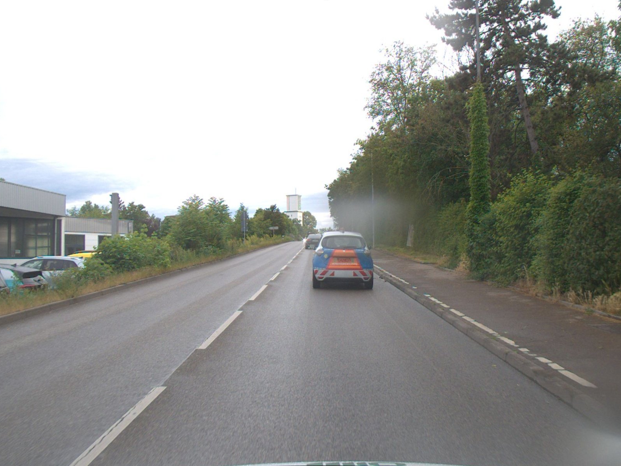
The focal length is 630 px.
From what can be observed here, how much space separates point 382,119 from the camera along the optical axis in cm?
4536

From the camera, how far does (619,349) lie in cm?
755

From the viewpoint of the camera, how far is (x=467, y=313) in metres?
11.3

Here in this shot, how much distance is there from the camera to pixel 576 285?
11.6 metres

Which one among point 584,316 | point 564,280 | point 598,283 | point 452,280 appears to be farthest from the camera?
point 452,280

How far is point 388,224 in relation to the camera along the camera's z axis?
193 ft

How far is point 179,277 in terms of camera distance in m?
21.8

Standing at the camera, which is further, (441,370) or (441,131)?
(441,131)

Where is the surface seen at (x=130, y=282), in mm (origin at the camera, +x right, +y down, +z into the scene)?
(-5172, 1345, 18088)

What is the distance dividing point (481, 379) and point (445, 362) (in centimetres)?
80

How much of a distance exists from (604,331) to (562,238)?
4003 millimetres

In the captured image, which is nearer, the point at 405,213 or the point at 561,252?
the point at 561,252

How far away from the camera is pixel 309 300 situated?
47.1 ft

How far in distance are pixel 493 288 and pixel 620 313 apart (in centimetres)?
544

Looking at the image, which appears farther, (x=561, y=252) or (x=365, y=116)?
(x=365, y=116)

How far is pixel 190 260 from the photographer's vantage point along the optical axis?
27609mm

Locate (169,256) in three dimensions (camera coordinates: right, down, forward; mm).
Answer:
(-5998, 953, 26715)

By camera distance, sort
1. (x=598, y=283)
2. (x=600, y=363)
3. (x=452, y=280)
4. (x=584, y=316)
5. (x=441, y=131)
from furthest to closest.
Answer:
(x=441, y=131) > (x=452, y=280) > (x=598, y=283) > (x=584, y=316) > (x=600, y=363)

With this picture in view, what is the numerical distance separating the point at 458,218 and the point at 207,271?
12.3 meters

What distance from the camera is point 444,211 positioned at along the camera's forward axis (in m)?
31.7

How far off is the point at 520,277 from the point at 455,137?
19741mm

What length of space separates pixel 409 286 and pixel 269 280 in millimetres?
5208

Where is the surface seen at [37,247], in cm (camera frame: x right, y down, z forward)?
(-1792, 94, 4160)
